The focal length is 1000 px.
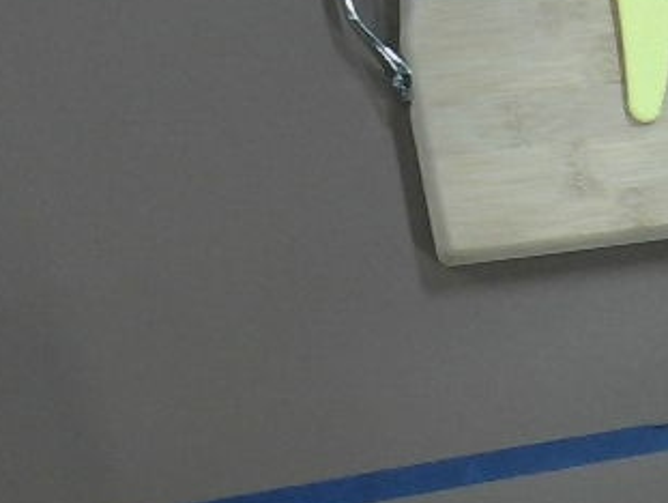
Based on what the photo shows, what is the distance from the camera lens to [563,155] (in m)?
0.347

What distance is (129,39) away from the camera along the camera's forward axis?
361 millimetres

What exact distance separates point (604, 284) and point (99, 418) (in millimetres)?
179

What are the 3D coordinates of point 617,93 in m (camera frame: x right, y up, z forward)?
(0.100, 0.056, 0.354)

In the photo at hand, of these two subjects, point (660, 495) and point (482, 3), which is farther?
point (482, 3)

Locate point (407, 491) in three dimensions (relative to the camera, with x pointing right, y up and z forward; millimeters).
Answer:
(24, -80, 328)

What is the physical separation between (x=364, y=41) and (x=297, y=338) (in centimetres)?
11.2

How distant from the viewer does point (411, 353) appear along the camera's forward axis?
0.340m

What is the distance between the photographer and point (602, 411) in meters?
0.340

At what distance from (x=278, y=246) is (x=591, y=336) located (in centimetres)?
11.4

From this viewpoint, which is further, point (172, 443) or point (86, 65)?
point (86, 65)

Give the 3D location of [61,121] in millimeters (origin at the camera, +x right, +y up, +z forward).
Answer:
(-94, 45, 351)

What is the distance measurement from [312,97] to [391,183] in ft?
0.138

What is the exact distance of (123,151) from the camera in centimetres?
35.0

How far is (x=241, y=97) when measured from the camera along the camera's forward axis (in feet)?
1.177

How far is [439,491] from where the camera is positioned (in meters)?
0.329

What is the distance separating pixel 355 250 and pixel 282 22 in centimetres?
8.8

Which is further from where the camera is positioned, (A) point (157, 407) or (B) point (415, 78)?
(B) point (415, 78)

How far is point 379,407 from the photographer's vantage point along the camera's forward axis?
1.097 ft

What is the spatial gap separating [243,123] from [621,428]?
0.555ft

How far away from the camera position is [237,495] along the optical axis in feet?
1.058
